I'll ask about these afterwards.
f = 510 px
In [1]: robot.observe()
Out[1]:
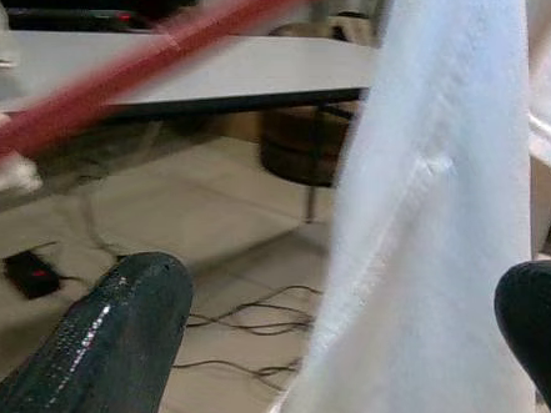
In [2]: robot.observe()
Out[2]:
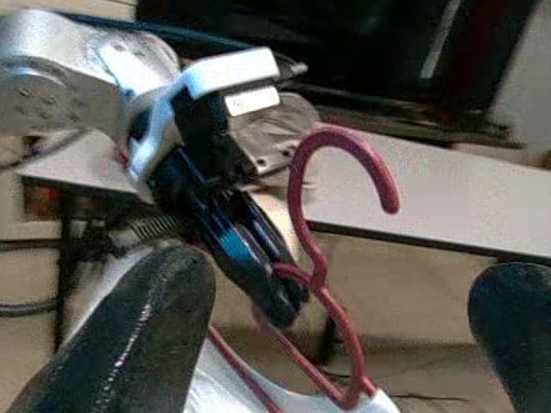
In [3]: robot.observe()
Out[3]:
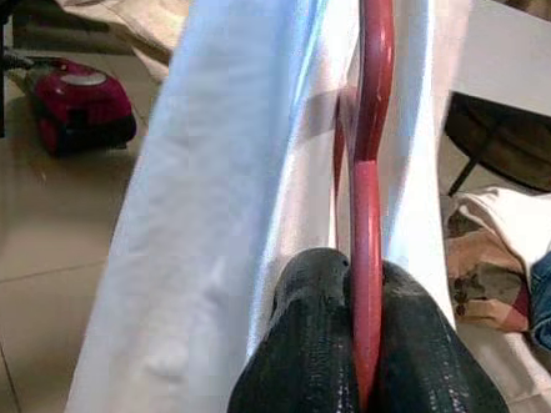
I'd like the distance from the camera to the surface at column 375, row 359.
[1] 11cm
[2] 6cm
2
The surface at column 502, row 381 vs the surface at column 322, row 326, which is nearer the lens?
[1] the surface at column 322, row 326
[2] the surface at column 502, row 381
1
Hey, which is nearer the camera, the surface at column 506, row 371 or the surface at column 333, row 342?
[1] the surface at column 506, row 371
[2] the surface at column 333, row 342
2
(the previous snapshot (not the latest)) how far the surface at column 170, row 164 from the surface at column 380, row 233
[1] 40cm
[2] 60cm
2
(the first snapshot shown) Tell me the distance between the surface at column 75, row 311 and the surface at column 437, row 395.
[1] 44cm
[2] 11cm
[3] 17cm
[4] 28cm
2
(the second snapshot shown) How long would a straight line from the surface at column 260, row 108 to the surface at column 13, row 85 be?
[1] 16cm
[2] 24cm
1
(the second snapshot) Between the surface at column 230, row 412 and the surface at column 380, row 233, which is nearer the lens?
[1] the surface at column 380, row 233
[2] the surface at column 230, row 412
2
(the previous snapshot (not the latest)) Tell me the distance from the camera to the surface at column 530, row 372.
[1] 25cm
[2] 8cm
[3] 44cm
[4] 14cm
2
